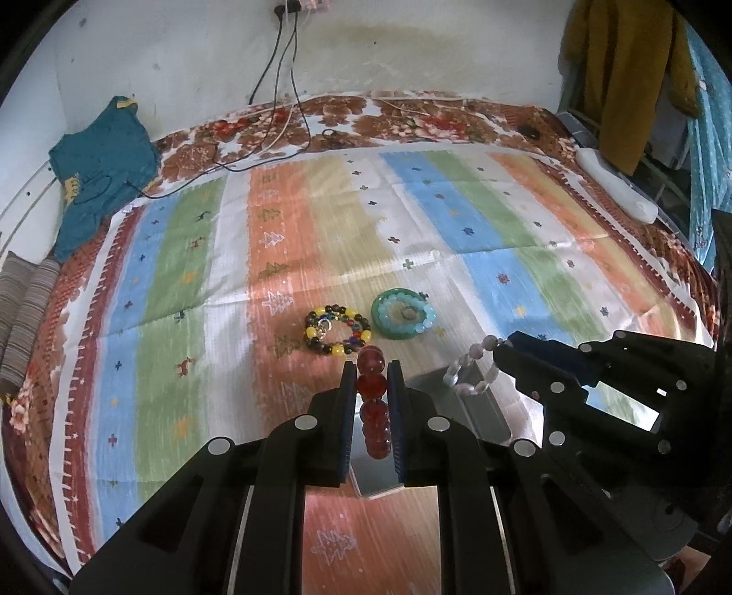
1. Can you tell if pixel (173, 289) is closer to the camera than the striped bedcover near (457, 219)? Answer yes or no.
Yes.
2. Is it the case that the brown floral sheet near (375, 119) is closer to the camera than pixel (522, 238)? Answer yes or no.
No.
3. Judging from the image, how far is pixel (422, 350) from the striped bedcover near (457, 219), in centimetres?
Measured point to point, pixel (422, 350) and the striped bedcover near (457, 219) are 27.3 cm apart.
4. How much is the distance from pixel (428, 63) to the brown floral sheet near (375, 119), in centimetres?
distance from pixel (428, 63) to the brown floral sheet near (375, 119) is roughly 35.1 cm
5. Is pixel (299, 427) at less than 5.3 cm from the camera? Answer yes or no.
No.
